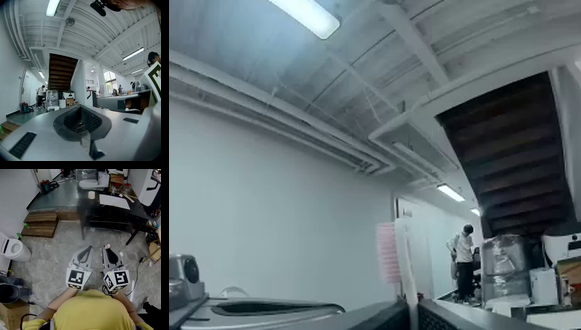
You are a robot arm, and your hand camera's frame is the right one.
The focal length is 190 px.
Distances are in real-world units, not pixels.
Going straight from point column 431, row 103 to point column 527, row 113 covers 3.6 feet.
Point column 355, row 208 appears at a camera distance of 8.7 feet.
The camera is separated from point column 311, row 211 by 7.3 feet.
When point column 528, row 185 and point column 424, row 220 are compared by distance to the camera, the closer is point column 528, row 185.
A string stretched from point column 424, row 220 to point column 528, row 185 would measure 6.7 feet.
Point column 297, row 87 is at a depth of 6.8 feet.
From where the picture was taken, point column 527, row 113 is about 5.6 feet away.
